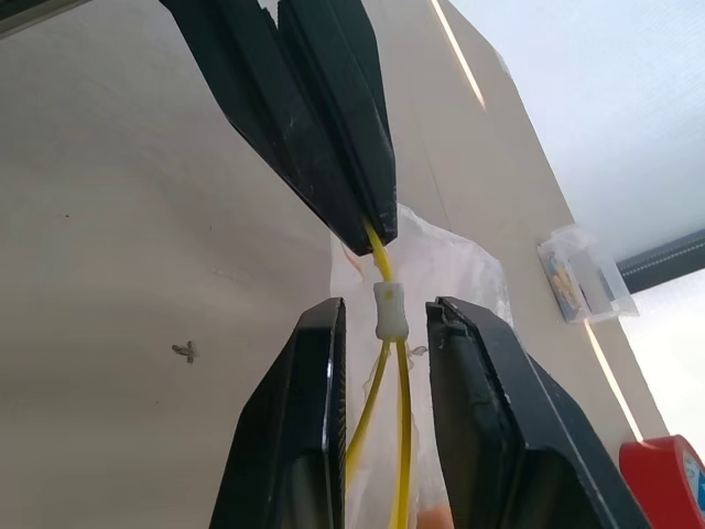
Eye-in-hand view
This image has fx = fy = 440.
depth reading for the spot at pixel column 438, row 310: 8.8 cm
the spot at pixel column 358, row 62 depth from viewpoint: 8.2 cm
line length the spot at pixel column 358, row 62 to the spot at pixel column 438, row 310: 5.1 cm
sensor-to-spot at pixel column 635, row 17 distance: 80.1 cm
more distant: the spot at pixel column 632, row 408 or the spot at pixel column 192, row 171: The spot at pixel column 632, row 408
the spot at pixel column 619, row 398 distance from lens: 48.6 cm
range to the spot at pixel column 359, row 204: 8.8 cm
